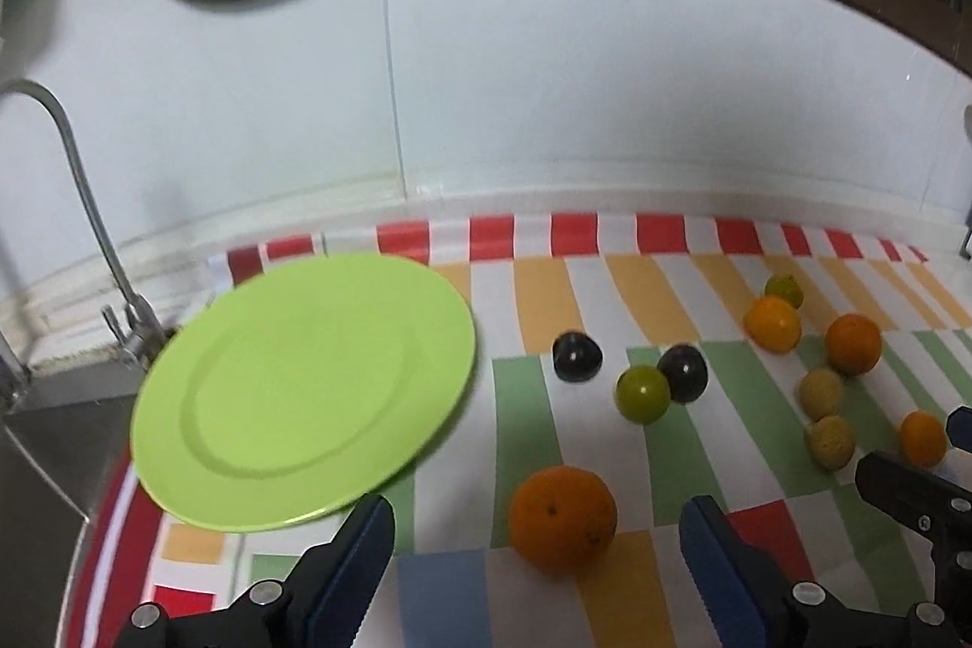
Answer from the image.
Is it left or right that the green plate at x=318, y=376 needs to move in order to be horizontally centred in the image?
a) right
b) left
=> a
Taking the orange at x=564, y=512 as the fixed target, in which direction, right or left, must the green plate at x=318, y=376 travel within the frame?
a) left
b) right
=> b
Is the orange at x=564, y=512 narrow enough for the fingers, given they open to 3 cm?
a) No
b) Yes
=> a
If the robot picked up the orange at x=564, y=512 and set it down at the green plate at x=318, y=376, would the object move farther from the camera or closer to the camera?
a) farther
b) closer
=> a
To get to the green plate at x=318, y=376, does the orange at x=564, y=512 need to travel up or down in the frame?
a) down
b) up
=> b
